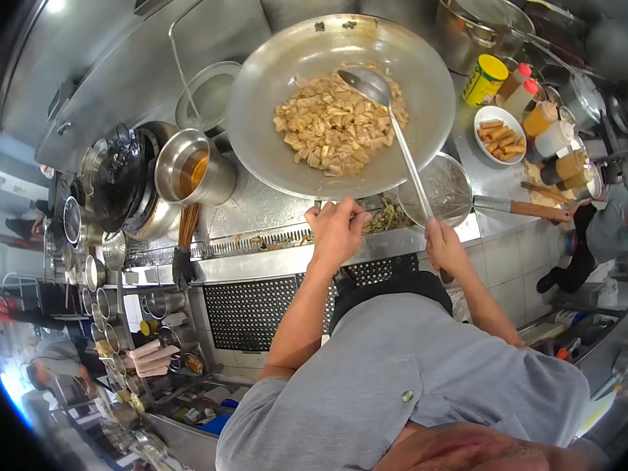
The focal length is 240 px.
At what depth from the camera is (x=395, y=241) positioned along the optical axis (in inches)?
25.37

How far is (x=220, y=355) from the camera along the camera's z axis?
156.3cm

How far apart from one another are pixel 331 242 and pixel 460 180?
48.4 centimetres

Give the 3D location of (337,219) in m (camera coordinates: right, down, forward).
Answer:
(0.038, -0.025, 0.388)

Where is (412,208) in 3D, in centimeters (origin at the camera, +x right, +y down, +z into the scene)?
(25.9, -6.9, 59.7)

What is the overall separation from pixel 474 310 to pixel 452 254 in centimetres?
11.9

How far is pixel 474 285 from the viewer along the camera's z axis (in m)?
0.363

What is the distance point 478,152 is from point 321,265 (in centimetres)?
60.0

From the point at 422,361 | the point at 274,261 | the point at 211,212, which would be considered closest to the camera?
the point at 422,361

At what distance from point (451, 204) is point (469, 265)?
32.6cm

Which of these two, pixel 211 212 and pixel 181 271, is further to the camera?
pixel 211 212

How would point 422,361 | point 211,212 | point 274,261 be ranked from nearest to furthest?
1. point 422,361
2. point 274,261
3. point 211,212

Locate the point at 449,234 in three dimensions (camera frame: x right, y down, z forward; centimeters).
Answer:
(25.5, 0.3, 40.6)

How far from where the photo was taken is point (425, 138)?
46.4 cm

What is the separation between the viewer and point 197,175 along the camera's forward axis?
0.768 m

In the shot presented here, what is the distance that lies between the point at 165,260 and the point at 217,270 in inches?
12.91

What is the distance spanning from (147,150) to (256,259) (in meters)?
0.614

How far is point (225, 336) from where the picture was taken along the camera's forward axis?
1.540 meters

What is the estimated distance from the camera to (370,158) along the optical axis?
0.567 meters

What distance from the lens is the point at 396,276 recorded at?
125.7 centimetres

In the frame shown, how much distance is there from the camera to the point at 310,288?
393 millimetres

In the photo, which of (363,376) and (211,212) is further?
(211,212)
